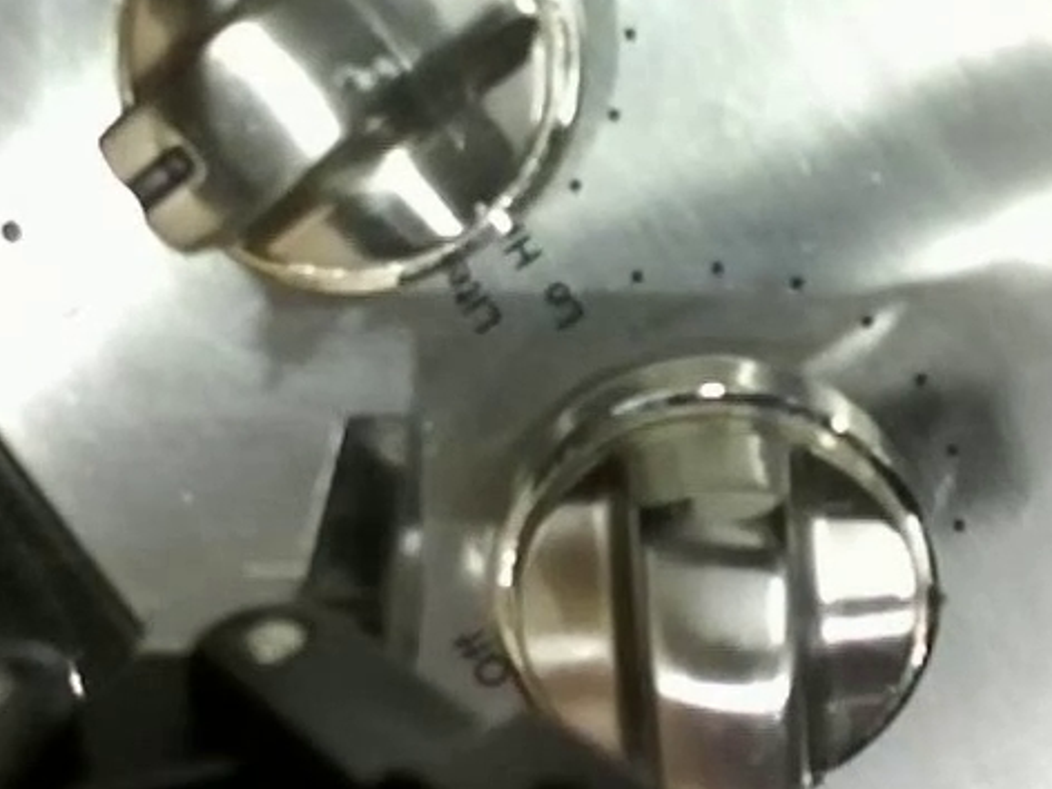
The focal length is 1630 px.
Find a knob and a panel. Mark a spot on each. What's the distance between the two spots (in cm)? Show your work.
Knob: at (721, 589), depth ≈ 17.1 cm
Panel: at (921, 94), depth ≈ 18.9 cm
Offset in the image plane ≈ 6.0 cm
Depth offset = 18.9 - 17.1 = 1.8 cm
Total distance = √(offset in the image plane² + depth offset²) = √(6.0² + 1.8²) = 6.3 cm
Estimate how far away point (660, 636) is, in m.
0.171
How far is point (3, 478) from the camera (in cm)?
21.5
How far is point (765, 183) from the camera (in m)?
0.193
